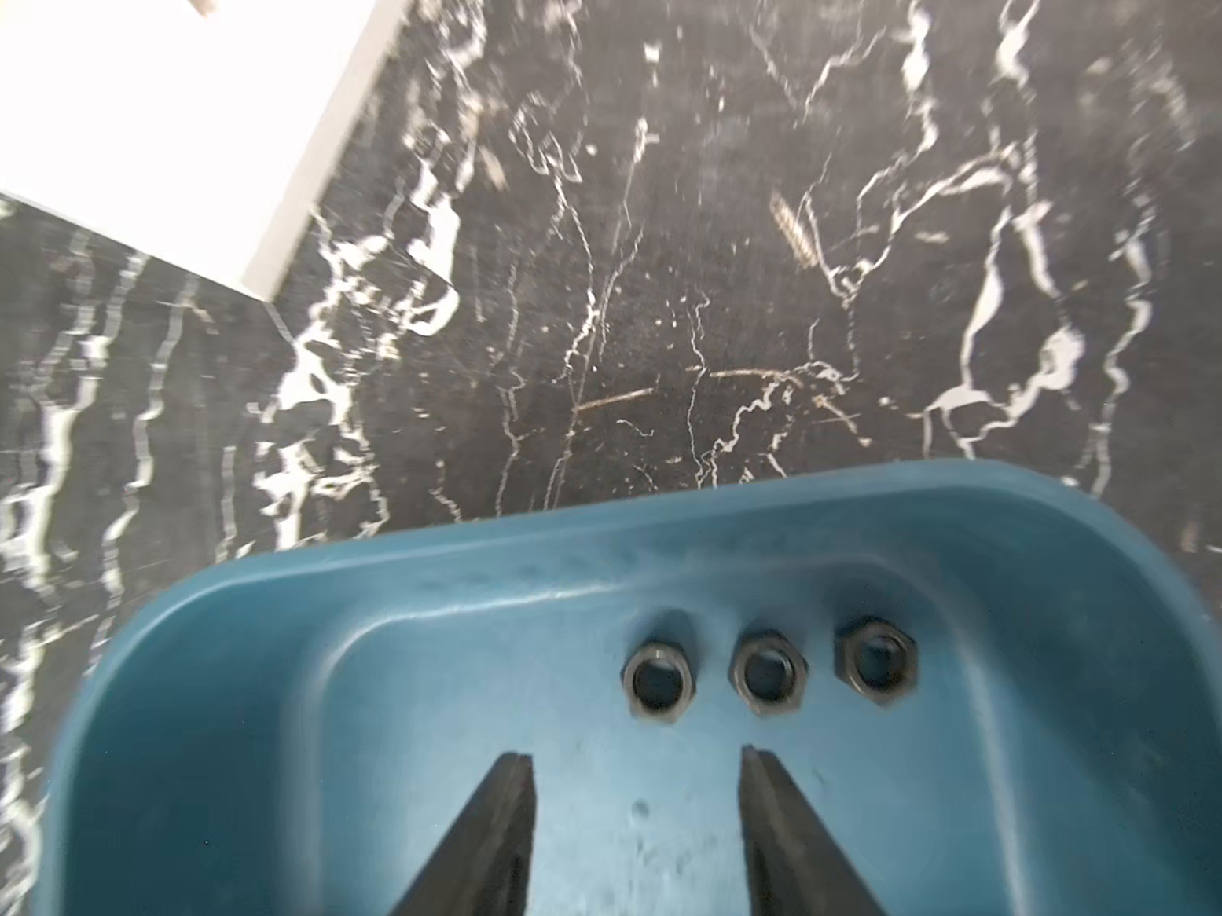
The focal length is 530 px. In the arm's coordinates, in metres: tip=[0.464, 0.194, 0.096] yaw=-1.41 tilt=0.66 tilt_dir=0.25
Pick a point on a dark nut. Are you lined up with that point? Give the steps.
Dark nut: pixel (767, 672)
Where the gripper would land if lowered straight down: (655, 704)
Offset right in the picture ~ 0.034 m
Offset up in the picture ~ 0.009 m
Picture right, in the arm's axes = (cos(yaw), sin(yaw)) = (cos(-1.41), sin(-1.41)) = (0.160, -0.987)
Picture up, in the arm's axes = (-sin(yaw), cos(yaw)) = (0.987, 0.160)
Move = offset right * picture right + offset up * picture up = 0.034 * (0.160, -0.987) + 0.009 * (0.987, 0.160) = (0.014, -0.032) m
Goal = tip + move = (0.464, 0.194) + (0.014, -0.032) = (0.478, 0.162) m
Length of the move = sqrt(0.014**2 + (-0.032)**2) = 0.035 m
Lined up (within 0.02 m)? 0.035 >= 0.02, so no
